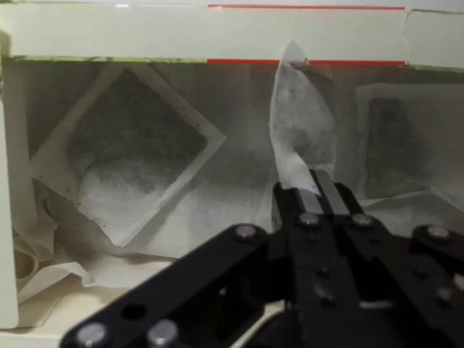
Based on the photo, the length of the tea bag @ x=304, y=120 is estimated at 5 cm.
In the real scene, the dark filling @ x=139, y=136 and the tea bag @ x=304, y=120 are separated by 8 cm, point to point.
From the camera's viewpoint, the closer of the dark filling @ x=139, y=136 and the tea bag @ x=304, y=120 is the tea bag.
